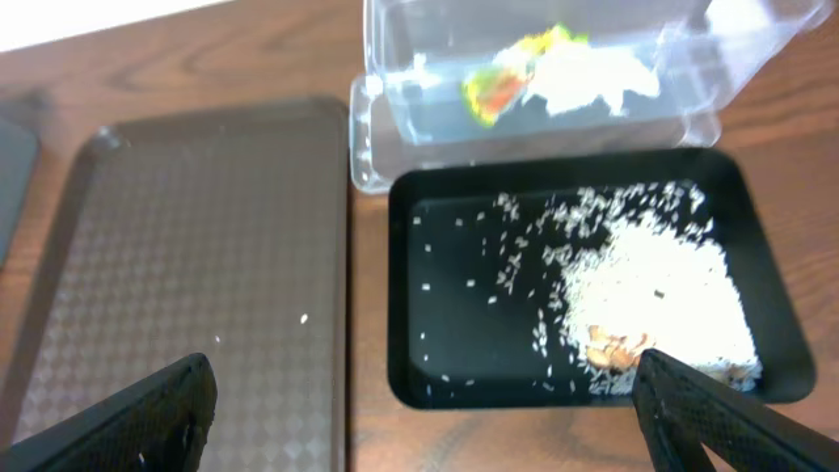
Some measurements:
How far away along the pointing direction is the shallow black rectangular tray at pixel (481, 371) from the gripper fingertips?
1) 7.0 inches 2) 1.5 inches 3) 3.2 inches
1
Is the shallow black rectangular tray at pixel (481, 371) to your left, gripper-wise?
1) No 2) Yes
1
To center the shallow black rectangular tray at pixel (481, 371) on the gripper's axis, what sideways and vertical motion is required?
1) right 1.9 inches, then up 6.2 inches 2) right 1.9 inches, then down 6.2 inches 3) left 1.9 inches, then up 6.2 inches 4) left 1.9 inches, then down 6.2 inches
2
